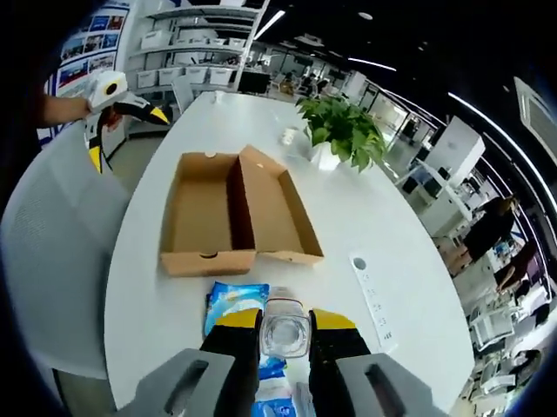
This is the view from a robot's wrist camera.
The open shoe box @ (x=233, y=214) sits 17 in from the camera.
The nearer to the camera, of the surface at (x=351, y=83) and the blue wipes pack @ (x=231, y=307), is the blue wipes pack @ (x=231, y=307).
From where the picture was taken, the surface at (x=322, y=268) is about 16 in away.
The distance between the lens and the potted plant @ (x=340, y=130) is 22 in.
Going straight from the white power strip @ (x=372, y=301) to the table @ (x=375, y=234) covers 10 in.
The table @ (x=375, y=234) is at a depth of 22 in.
